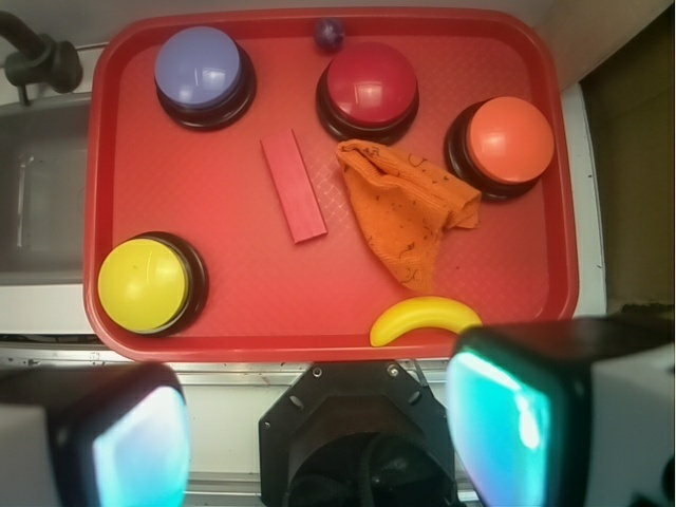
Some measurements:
What's the distance between pixel (284,18) and pixel (26,52)?
1) 31.8 inches
2) 8.7 inches
3) 4.6 inches
4) 16.7 inches
Answer: 2) 8.7 inches
Estimate depth: pixel (238,365).
1) 19.4 inches
2) 11.4 inches
3) 33.1 inches
Answer: 2) 11.4 inches
Is pixel (532,244) more distant from the camera than 6 inches?
1) No
2) Yes
Answer: 2) Yes
How far apart, point to point, are pixel (633,231) and pixel (238,365)?
1) 14.2 inches
2) 23.7 inches
Answer: 1) 14.2 inches
What distance is pixel (27,203) from the camera at?
1) 2.4 inches
2) 25.9 inches
3) 5.4 inches
4) 11.8 inches
Answer: 4) 11.8 inches
What distance is pixel (26,52) from the camera at?
1) 19.2 inches
2) 5.4 inches
3) 2.9 inches
4) 10.2 inches
Answer: 4) 10.2 inches
